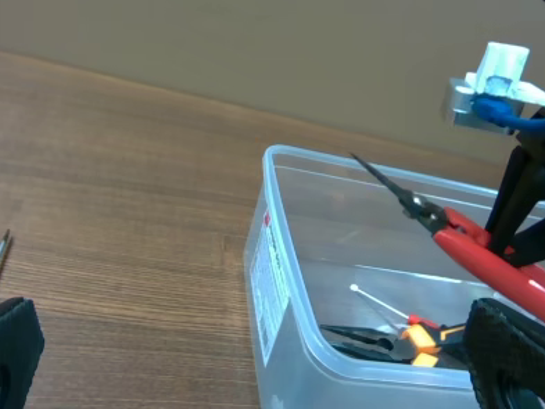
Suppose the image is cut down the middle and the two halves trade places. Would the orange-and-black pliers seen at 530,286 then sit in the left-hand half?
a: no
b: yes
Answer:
b: yes
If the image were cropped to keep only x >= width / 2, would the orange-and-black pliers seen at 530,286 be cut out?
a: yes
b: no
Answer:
b: no
